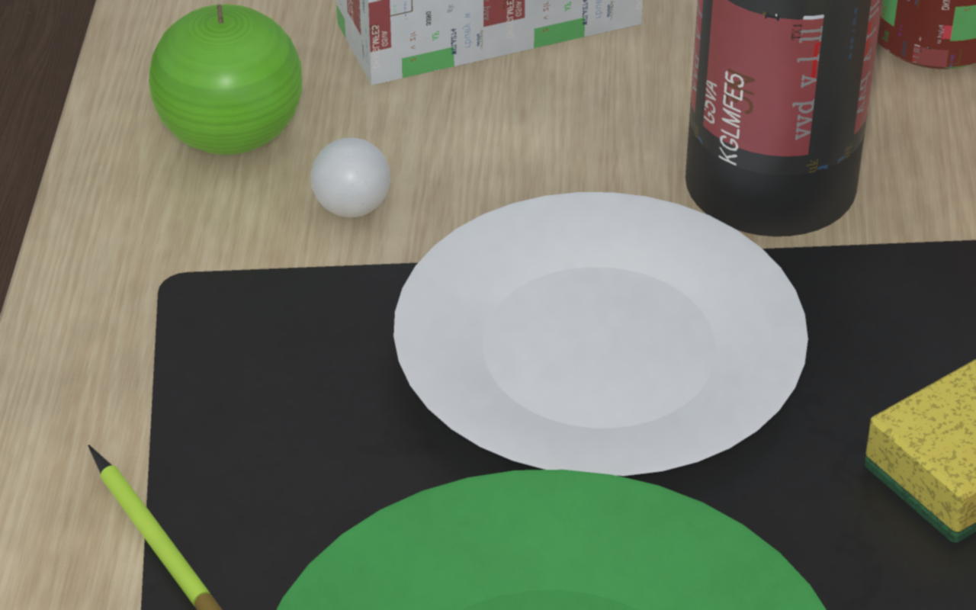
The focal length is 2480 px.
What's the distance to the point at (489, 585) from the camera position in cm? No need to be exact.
approximately 106 cm
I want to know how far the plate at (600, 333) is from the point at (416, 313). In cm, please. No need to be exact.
approximately 9 cm
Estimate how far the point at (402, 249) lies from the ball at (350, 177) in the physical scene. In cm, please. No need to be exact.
approximately 4 cm
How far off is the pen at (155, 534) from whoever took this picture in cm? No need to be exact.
approximately 108 cm
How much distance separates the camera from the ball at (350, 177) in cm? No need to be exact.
approximately 122 cm
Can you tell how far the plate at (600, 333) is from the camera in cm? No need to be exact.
approximately 118 cm
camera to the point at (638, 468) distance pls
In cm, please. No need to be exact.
approximately 110 cm
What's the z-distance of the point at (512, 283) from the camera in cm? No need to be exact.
approximately 120 cm
